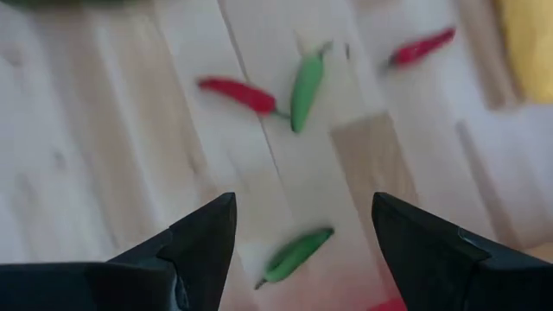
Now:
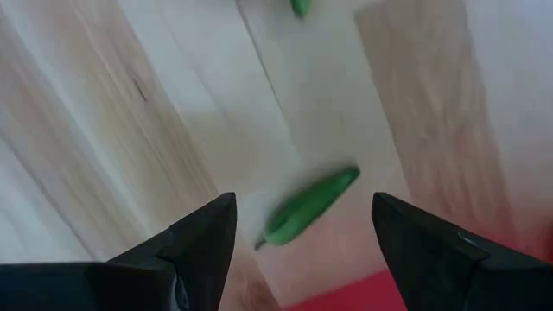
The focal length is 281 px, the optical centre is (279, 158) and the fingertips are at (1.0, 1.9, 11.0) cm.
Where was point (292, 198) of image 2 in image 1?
[285, 247]
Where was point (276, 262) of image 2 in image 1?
[272, 299]
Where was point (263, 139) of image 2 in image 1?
[267, 203]
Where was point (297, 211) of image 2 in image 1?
[289, 255]
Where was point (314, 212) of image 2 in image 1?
[302, 257]
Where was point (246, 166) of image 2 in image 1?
[254, 221]
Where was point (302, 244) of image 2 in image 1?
[292, 285]
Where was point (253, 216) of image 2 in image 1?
[256, 259]
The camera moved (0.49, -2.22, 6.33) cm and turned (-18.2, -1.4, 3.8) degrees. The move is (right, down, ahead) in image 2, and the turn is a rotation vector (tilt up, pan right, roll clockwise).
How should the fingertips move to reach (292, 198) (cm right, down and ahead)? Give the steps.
In image 1: (285, 247)
Lens distortion: small
Corrected for the turn = (285, 247) rotated by (18.2, 1.4, -3.8) degrees = (294, 154)
Shift in y = 154 − 198 = -44 px
Pixels from centre = 154 − 158 = -4 px
Depth = (focal length × move down − pixels from centre × move ahead) ÷ shift = (281 × (-2.22) − (-4) × 6.33) ÷ (-44) = (-623.82 − (-25.32)) ÷ (-44) = -598.5 ÷ (-44) = 13.6 cm
Right of the camera = (x − centre x) × depth ÷ focal length = (292 − 279) × 13.6 ÷ 281 = 0.6 cm
Down from the camera = (y − centre y) × depth ÷ focal length = (198 − 158) × 13.6 ÷ 281 = 1.9 cm
Offset = (right, down, depth) − fingertips = (0.6, 1.9, 13.6) − (1.0, 1.9, 11.0) = (-0.4, 0.0, 2.6) cm
If I closed now, would that point be between the fingertips? no
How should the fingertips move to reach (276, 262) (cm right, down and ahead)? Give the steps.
In image 1: (272, 299)
Lens distortion: small
Corrected for the turn = (272, 299) rotated by (18.2, 1.4, -3.8) degrees = (285, 200)
Shift in y = 200 − 262 = -62 px
Pixels from centre = 200 − 158 = 42 px
Depth = (focal length × move down − pixels from centre × move ahead) ÷ shift = (281 × (-2.22) − 42 × 6.33) ÷ (-62) = (-623.82 − 265.86) ÷ (-62) = -889.68 ÷ (-62) = 14.3 cm
Right of the camera = (x − centre x) × depth ÷ focal length = (276 − 279) × 14.3 ÷ 281 = -0.2 cm
Down from the camera = (y − centre y) × depth ÷ focal length = (262 − 158) × 14.3 ÷ 281 = 5.3 cm
Offset = (right, down, depth) − fingertips = (-0.2, 5.3, 14.3) − (1.0, 1.9, 11.0) = (-1.2, 3.4, 3.3) cm
If I closed now, would that point be between the fingertips? no
